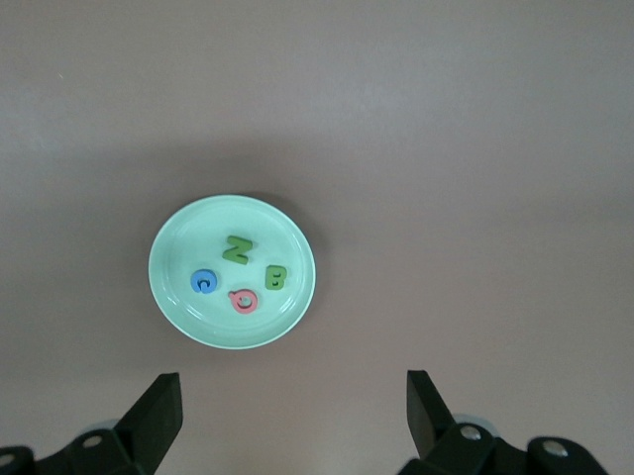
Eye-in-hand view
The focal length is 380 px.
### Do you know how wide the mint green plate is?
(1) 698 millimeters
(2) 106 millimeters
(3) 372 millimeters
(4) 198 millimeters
(4)

